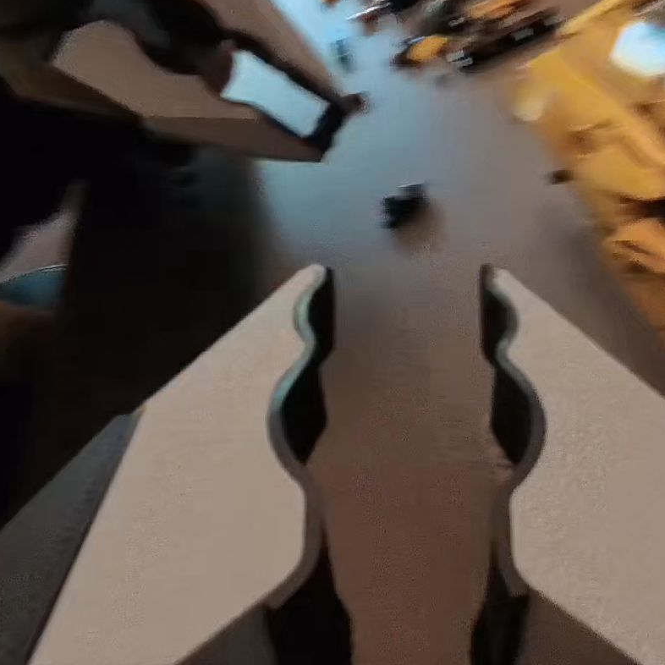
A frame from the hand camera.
### Distance, point [527, 514] to point [207, 272]? Use meters.
Somewhere around 0.252 m.

### Distance, point [556, 8] to point [376, 303]? Use meters.
Somewhere around 0.193 m.

### Distance, point [316, 62] to point [439, 611]? Use meters.
Somewhere around 0.186 m.

### what is distance of point [316, 62] to the camera
Use meters.
0.246 m or so.

### Where along the depth axis is point [556, 8], counting from the camera? Use meters.
Close to 0.339 m.

### What is the depth value of point [376, 303]? Use meters.
0.274 m from the camera.

### Of the two, point [273, 376] and point [527, 514], which is closest to the camera?
Point [527, 514] is nearer.

### Work out how far point [439, 611] is from the camera's viewpoint. Use meters.
Its depth is about 0.184 m.

